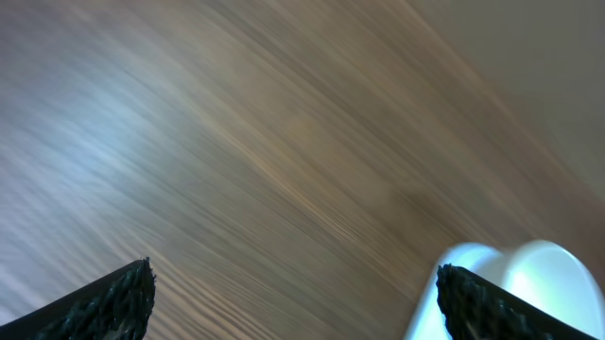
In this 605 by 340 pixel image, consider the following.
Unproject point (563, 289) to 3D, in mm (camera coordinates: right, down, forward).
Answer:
(311, 141, 362)

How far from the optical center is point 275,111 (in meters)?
0.356

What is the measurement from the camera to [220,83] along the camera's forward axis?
33.8 centimetres

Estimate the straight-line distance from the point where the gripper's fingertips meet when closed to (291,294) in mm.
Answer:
242

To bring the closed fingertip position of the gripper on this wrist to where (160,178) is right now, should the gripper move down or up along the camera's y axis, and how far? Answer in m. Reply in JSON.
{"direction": "up", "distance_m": 0.026}

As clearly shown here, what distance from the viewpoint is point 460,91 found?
1.611ft

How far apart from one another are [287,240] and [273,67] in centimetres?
20.4

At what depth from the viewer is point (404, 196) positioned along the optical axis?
401 mm

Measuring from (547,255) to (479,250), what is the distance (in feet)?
0.223

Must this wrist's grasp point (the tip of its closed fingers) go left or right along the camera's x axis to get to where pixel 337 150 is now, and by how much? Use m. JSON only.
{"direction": "right", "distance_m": 0.044}

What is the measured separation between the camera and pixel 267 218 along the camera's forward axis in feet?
1.067

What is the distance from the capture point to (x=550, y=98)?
18.95 inches

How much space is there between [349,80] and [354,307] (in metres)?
0.281

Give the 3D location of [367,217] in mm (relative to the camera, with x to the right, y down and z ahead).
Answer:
(78, 57, 372)

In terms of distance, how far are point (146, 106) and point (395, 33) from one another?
366 mm

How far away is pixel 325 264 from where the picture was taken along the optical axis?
33.9 centimetres

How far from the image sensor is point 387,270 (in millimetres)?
367

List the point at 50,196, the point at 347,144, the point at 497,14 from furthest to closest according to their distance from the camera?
the point at 497,14
the point at 347,144
the point at 50,196

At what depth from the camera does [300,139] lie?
0.361 metres

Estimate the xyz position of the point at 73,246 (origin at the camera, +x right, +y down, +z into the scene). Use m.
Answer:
(-0.194, 0.064, 0.257)

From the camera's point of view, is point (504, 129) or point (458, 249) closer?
point (458, 249)

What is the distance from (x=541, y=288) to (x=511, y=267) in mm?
122

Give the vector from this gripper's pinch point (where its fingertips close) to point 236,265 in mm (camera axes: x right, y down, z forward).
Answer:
(-65, 60, 208)

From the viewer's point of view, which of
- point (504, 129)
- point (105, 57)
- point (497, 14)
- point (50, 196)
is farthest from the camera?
point (504, 129)

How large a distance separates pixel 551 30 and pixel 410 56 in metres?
0.182

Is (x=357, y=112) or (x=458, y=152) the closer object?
(x=357, y=112)

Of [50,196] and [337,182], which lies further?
[337,182]
